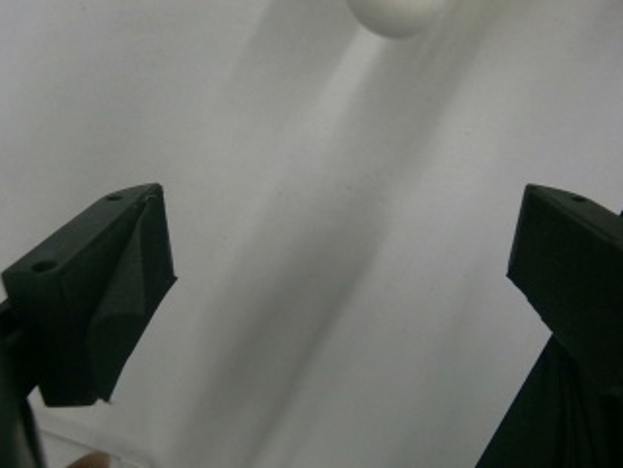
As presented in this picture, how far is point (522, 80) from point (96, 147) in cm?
14.4

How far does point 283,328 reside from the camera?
0.15 m

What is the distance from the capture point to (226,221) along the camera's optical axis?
0.463 ft

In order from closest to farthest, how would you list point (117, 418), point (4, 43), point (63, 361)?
point (63, 361), point (4, 43), point (117, 418)

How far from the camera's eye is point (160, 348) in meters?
0.14

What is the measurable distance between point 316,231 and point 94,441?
0.11 metres

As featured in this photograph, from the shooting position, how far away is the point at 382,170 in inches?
5.69

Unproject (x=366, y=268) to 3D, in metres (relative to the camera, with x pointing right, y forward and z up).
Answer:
(0.020, 0.150, -0.012)

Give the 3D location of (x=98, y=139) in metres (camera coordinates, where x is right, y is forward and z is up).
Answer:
(-0.066, 0.132, 0.029)

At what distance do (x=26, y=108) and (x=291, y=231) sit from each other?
0.292 ft

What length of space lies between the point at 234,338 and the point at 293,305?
0.077 feet

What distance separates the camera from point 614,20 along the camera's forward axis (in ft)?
0.48

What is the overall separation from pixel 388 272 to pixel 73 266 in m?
0.11

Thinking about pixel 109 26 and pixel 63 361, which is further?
pixel 109 26

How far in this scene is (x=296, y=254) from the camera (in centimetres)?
14.6

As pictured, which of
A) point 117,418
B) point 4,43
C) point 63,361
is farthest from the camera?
point 117,418

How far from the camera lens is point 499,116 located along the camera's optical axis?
14.6cm

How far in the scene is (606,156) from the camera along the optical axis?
0.15 meters

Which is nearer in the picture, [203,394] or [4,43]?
[4,43]

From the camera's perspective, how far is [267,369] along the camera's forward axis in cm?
15.1

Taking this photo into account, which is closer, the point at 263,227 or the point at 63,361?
the point at 63,361

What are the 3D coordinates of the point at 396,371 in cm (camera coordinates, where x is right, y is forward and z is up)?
(3.2, 15.7, -5.2)

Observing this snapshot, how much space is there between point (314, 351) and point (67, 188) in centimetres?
9.8
